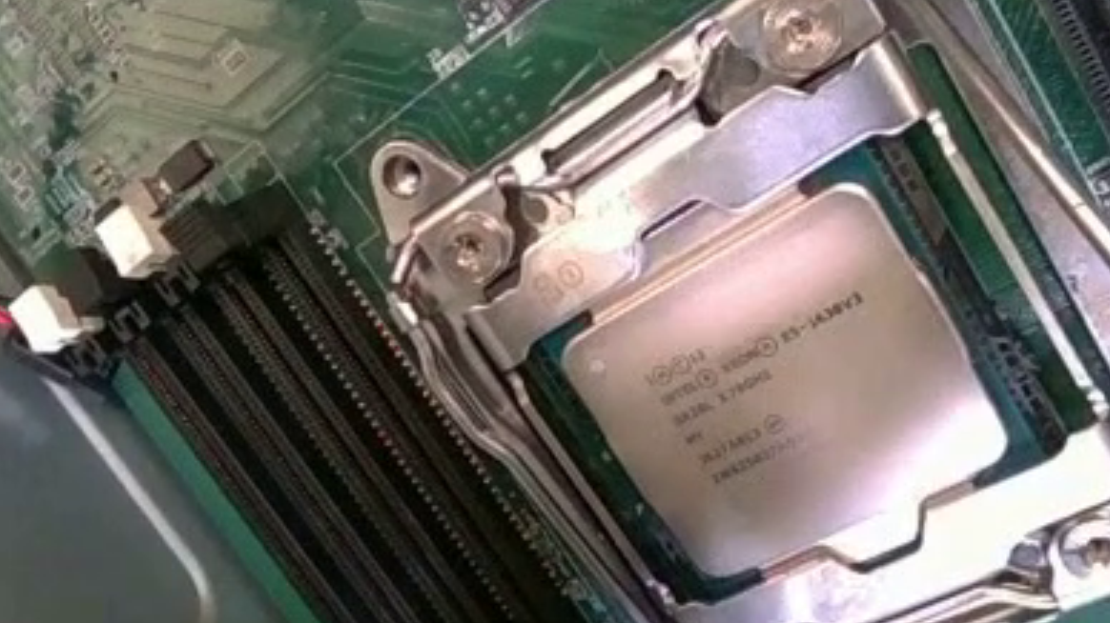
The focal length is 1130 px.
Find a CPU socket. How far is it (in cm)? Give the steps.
Pixel: (782, 318)
Edges: (536, 507), (1078, 181)
Apparent size = √((1078 - 536)² + (507 - 181)²) = 632 px
Real size ≈ 7.6 cm
Depth = focal length · real size / apparent size = 1130 · 7.6 / 632 = 13.6 cm
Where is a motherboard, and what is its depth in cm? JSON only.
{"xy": [585, 195], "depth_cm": 13.5}
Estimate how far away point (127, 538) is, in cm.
17.3
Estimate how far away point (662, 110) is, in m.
0.127
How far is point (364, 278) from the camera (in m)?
0.156
